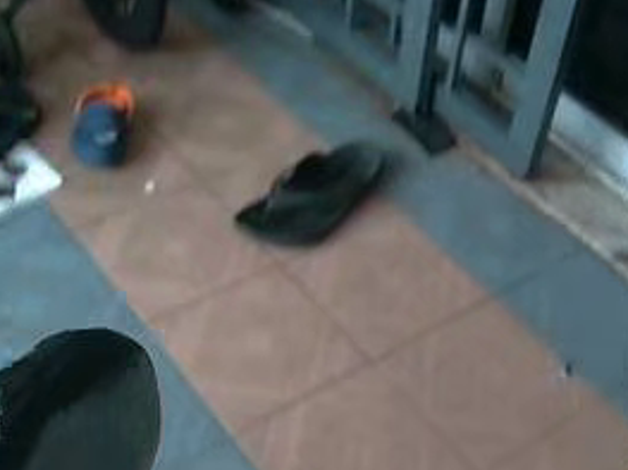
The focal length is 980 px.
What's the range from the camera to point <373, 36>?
roughly 56.5 in
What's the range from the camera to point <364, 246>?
roughly 48.7 in
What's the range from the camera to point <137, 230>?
roughly 48.9 in
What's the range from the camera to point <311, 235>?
roughly 48.3 in
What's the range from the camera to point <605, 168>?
roughly 52.2 in
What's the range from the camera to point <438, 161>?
roughly 53.4 in
